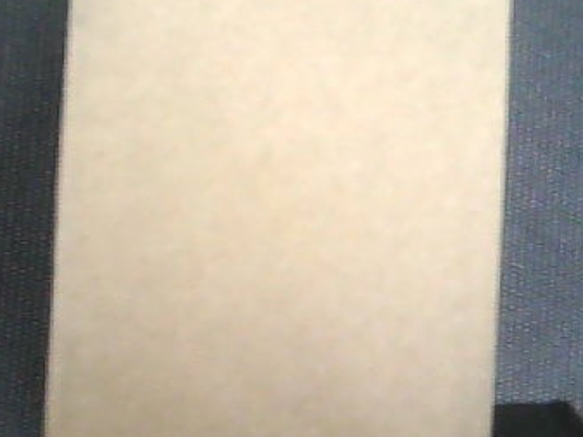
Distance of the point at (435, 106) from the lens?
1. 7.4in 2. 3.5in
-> 2
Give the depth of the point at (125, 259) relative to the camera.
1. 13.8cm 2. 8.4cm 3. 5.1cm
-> 2
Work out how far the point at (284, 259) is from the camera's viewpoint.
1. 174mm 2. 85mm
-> 2
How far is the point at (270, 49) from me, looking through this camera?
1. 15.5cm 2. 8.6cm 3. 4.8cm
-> 2
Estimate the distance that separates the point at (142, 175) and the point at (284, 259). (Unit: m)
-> 0.017m.
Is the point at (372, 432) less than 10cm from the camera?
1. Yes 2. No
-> 1
